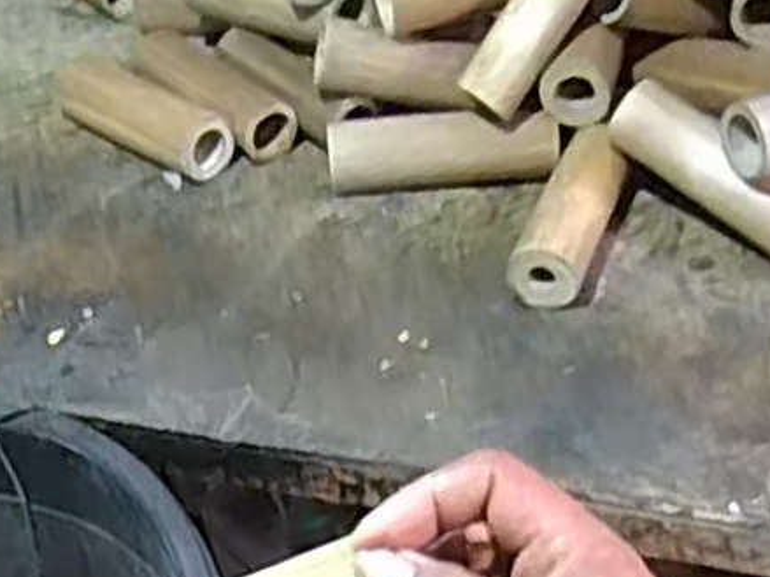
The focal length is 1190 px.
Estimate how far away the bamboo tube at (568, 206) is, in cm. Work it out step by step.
Opposite edges: (608, 131), (524, 305)
True size ≈ 14.3 cm
Size in pixels = √((608 - 524)² + (305 - 131)²) = 193 px
Distance from the camera = focal length · true size / size in pixels = 1190 · 14.3 / 193 = 88.2 cm
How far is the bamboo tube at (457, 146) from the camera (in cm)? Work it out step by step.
Opposite edges: (327, 158), (561, 141)
True size ≈ 18.6 cm
Size in pixels = √((561 - 327)² + (158 - 141)²) = 235 px
Distance from the camera = focal length · true size / size in pixels = 1190 · 18.6 / 235 = 94.2 cm
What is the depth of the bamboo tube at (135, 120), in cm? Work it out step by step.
Opposite edges: (59, 74), (231, 163)
True size ≈ 16.6 cm
Size in pixels = √((231 - 59)² + (163 - 74)²) = 194 px
Distance from the camera = focal length · true size / size in pixels = 1190 · 16.6 / 194 = 101.8 cm
